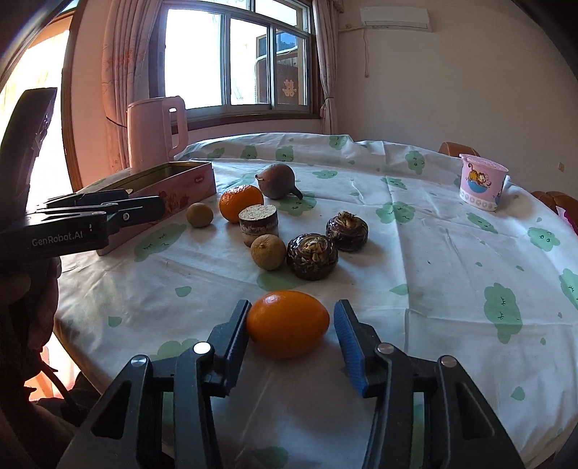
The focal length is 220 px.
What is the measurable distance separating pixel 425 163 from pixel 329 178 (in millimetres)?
222

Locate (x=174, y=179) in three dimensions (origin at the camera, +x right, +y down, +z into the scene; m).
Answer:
(-0.148, -0.088, 0.243)

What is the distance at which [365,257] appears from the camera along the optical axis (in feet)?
0.557

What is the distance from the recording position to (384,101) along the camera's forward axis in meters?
1.886

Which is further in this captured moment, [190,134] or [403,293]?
[190,134]

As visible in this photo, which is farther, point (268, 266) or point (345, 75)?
point (345, 75)

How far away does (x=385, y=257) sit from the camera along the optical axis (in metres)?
0.168

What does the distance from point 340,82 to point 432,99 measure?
1089 mm

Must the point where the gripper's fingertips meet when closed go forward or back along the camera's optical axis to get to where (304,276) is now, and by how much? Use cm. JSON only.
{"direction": "forward", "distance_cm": 2.0}

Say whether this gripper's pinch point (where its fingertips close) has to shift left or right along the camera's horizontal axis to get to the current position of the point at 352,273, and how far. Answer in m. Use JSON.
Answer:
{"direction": "right", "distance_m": 0.043}

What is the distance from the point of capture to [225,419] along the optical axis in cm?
7.3

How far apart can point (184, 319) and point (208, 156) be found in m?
0.504

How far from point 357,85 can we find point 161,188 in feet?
8.696

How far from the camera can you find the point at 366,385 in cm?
6.1

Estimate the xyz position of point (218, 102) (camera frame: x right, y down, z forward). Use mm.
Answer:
(-540, -1069, 1307)

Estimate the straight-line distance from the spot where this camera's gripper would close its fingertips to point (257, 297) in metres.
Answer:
0.025

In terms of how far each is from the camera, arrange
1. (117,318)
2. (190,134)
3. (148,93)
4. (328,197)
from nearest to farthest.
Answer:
(117,318), (328,197), (148,93), (190,134)

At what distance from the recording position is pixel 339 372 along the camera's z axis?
3.68 inches

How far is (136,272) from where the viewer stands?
0.156 m

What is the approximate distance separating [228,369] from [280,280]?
0.286 feet

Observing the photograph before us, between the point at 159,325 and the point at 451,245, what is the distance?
0.260 meters

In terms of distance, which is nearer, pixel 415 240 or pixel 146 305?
pixel 146 305

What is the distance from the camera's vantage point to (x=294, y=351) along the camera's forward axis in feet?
0.304

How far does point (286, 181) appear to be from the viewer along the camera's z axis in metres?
0.260

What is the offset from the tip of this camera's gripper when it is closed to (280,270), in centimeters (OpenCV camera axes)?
(-0.9, -2.0, 3.1)

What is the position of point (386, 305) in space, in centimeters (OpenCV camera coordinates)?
(5.9, 3.5, 12.6)

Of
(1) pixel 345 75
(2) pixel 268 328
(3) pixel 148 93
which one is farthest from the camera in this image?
(1) pixel 345 75
